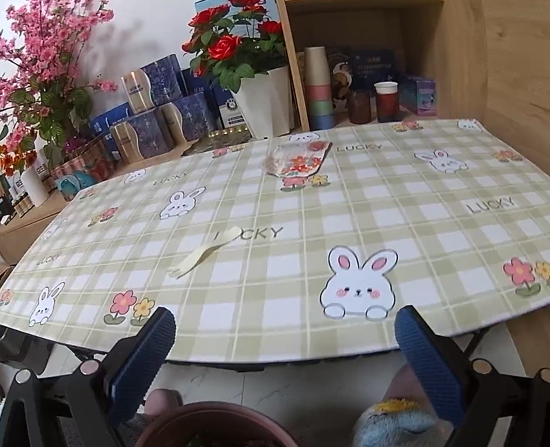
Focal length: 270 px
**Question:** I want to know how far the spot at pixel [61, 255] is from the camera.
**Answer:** roughly 0.437 metres

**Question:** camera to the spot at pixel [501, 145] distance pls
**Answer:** roughly 0.429 metres

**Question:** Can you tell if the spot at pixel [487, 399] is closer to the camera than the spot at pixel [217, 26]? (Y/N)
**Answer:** Y

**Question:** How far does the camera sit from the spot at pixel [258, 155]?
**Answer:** roughly 0.570 metres

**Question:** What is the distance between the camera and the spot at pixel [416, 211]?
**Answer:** roughly 0.318 metres

